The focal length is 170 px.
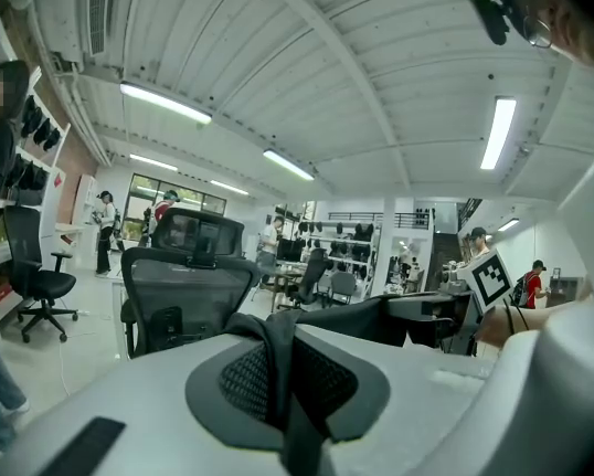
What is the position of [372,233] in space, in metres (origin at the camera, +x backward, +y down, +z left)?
(-3.345, -0.092, -1.575)

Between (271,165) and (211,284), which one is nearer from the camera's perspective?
(211,284)

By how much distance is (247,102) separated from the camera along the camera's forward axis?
6.197 feet

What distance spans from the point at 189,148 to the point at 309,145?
9.405 feet

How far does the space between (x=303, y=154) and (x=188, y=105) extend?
7.276 feet

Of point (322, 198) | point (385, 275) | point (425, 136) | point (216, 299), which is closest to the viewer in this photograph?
point (216, 299)

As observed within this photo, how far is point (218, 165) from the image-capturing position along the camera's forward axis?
4.11m

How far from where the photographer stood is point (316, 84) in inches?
59.92

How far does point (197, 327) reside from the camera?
2.073ft

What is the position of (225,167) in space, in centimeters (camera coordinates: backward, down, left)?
(-423.7, -200.3, 197.8)

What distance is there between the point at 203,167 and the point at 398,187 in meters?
4.93

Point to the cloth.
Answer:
[373, 318]

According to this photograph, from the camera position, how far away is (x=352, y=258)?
11.813 ft

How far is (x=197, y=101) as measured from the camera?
1798 mm

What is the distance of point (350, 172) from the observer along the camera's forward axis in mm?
3565

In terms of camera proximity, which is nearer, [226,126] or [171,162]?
[226,126]

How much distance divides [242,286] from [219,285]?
0.358 feet

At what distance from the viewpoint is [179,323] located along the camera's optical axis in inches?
22.61
